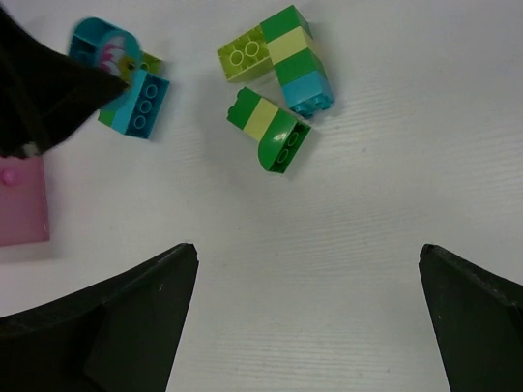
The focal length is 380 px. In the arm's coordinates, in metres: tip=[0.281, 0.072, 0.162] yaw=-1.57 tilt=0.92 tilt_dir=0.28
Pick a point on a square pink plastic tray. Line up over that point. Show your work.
Square pink plastic tray: pixel (22, 176)
Where the gripper would land: (380, 227)
Gap right in the image: about -0.385 m
Gap up in the image: about 0.052 m
Image right, in the arm's axes = (cos(yaw), sin(yaw)) = (cos(-1.57), sin(-1.57)) = (0.001, -1.000)
Image up, in the arm's axes = (-sin(yaw), cos(yaw)) = (1.000, 0.001)
Move = gap right * image right + gap up * image up = -0.385 * (0.001, -1.000) + 0.052 * (1.000, 0.001) = (0.052, 0.385) m
Target = tip + move = (0.281, 0.072) + (0.052, 0.385) = (0.333, 0.457) m
Length of the move = sqrt(0.052^2 + 0.385^2) = 0.388 m
Lined up before the move (within 0.02 m)? 0.388 >= 0.02, so no
